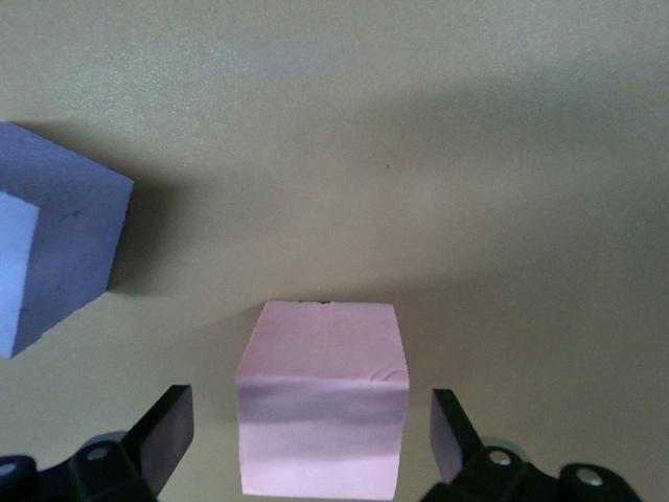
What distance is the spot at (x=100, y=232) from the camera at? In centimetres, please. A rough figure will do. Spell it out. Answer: Seventeen centimetres
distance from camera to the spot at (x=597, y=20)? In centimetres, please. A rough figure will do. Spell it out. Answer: Fifteen centimetres
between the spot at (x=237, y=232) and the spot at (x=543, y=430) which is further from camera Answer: The spot at (x=543, y=430)
